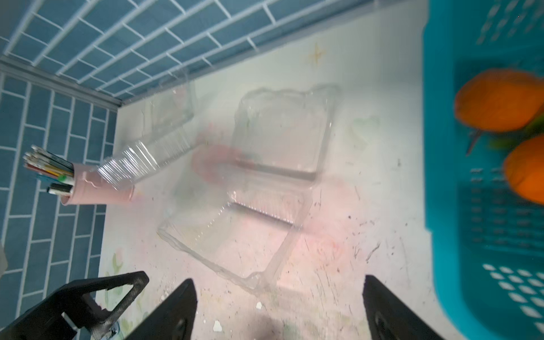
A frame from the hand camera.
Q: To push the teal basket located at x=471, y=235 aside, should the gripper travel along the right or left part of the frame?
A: Right.
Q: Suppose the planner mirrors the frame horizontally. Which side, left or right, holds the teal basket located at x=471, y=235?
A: Left.
